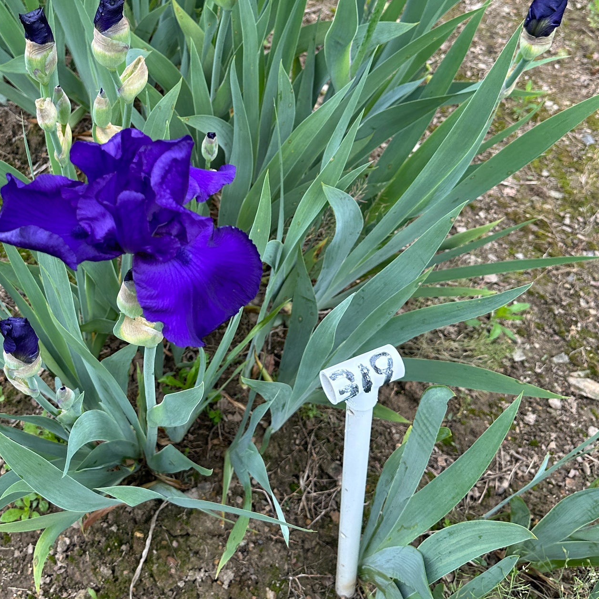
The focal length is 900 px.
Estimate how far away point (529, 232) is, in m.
1.176
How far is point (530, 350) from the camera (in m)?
1.070
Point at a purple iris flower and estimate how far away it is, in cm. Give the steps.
Pixel: (139, 228)
Opposite edges: (8, 176), (258, 287)
Size in pixels = sqrt((258 - 8)**2 + (287 - 176)**2) = 274 px
True size ~ 16.2 cm
Depth = focal length * true size / size in pixels = 900 * 16.2 / 274 = 53.2 cm
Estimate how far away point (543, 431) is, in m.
1.007
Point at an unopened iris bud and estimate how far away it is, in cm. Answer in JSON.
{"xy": [546, 14], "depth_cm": 72.7}
